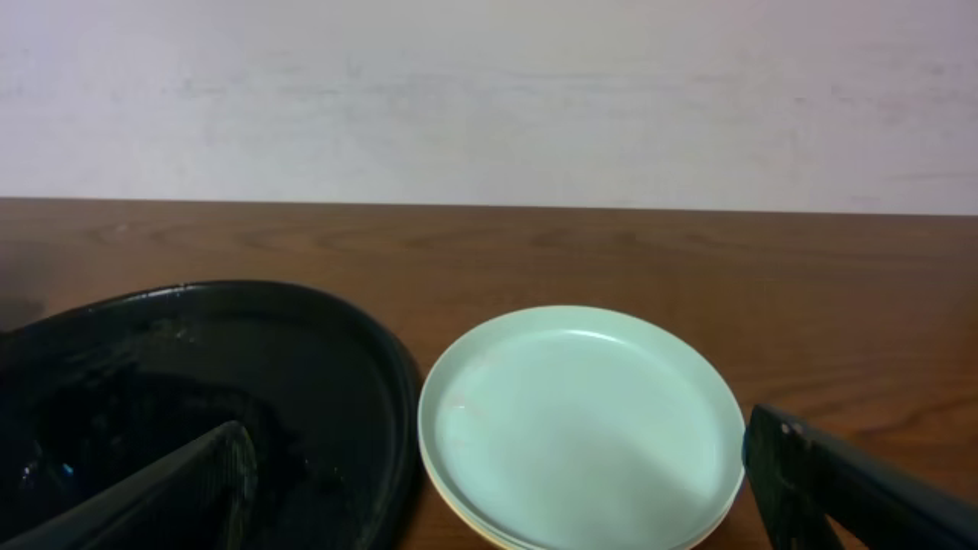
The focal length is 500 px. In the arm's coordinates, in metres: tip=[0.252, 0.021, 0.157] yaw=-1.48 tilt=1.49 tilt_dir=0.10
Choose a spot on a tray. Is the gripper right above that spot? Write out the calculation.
Tray: at (182, 381)
Where the gripper would land: below the picture
Offset right in the picture ≈ -0.221 m
Offset up in the picture ≈ 0.201 m
Picture right, in the arm's axes = (cos(yaw), sin(yaw)) = (cos(-1.48), sin(-1.48)) = (0.091, -0.996)
Picture up, in the arm's axes = (-sin(yaw), cos(yaw)) = (0.996, 0.091)
Move = offset right × picture right + offset up × picture up = -0.221 × (0.091, -0.996) + 0.201 × (0.996, 0.091) = (0.180, 0.238) m
New position = tip + move = (0.252, 0.021) + (0.180, 0.238) = (0.432, 0.259) m
Distance to move = √(0.180² + 0.238²) = 0.298 m
Lined up (within 0.02 m)? 0.298 ≥ 0.02, so no
